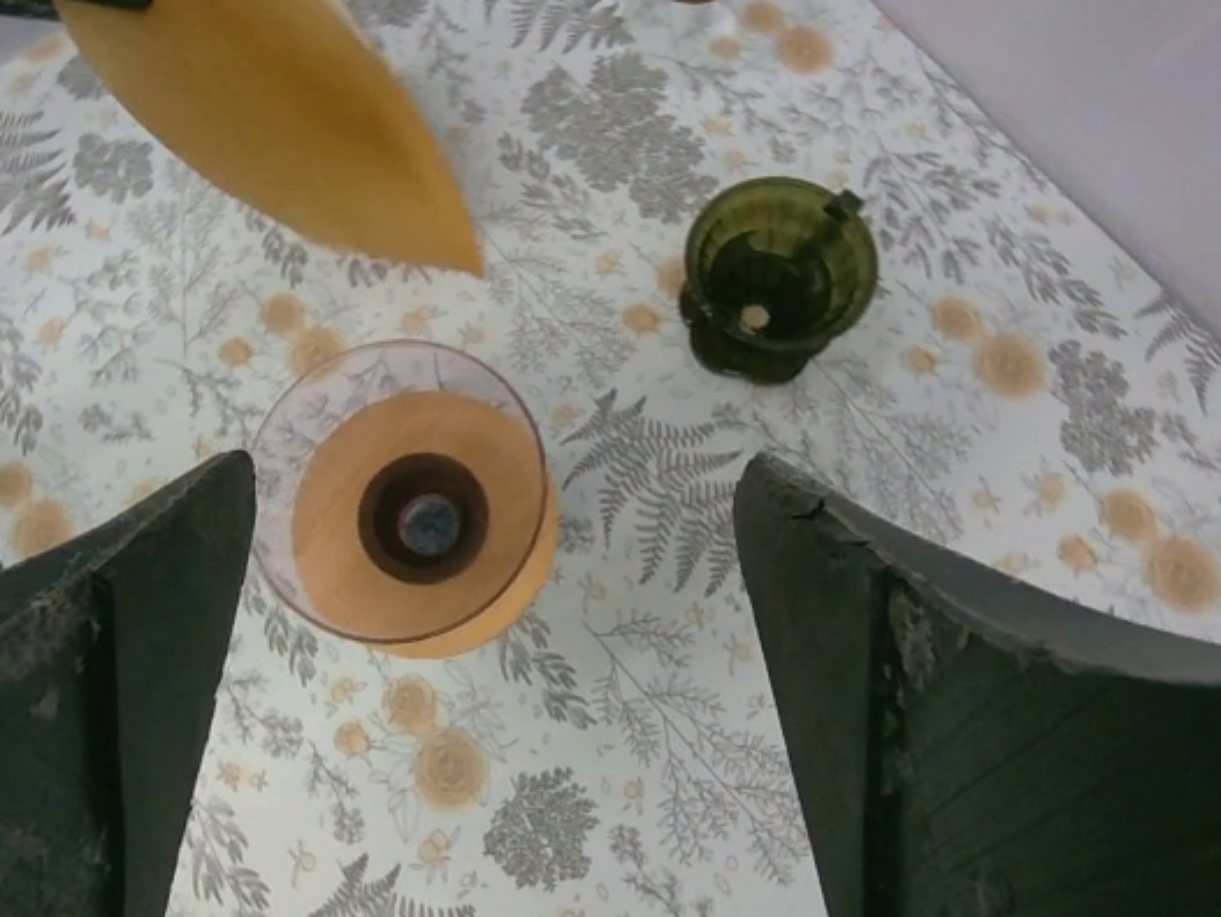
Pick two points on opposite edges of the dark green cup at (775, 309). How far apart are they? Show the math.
Real span: about 12.5 cm
Opposite edges: (768, 384), (790, 179)
Span in the image = sqrt((790 - 768)^2 + (384 - 179)^2) = 206 px
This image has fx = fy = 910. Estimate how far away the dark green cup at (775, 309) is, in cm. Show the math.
Distance = focal length * real span / span in the image = 910 * 12.5 / 206 = 55.2 cm
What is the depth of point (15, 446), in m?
0.586
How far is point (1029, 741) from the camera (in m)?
0.068
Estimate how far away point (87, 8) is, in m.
0.201
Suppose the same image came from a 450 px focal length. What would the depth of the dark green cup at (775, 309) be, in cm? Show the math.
Distance = focal length * real span / span in the image = 450 * 12.5 / 206 = 27.3 cm
